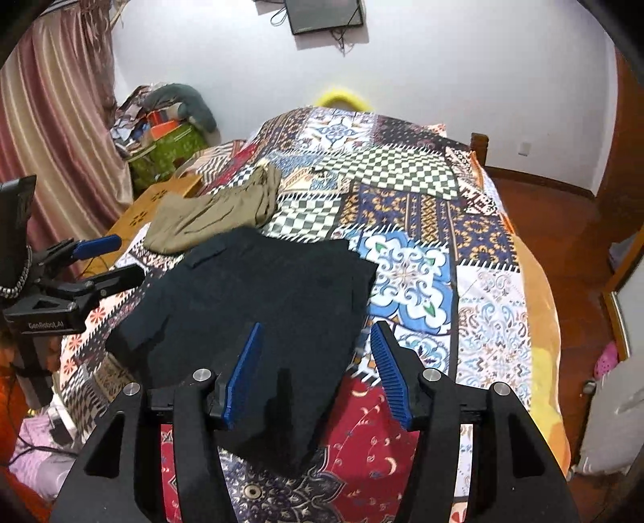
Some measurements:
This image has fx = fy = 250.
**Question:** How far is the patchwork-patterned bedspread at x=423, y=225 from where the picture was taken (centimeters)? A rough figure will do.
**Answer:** 34 centimeters.

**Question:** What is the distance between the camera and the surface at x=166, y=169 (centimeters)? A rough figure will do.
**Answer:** 135 centimeters.

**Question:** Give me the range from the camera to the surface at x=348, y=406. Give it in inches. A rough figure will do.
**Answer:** 7 inches.

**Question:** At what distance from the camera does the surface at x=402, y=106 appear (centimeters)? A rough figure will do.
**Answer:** 118 centimeters.

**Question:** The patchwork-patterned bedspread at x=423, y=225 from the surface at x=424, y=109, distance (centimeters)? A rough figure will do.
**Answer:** 129 centimeters.

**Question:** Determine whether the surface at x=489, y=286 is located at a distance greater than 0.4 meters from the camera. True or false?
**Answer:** False.

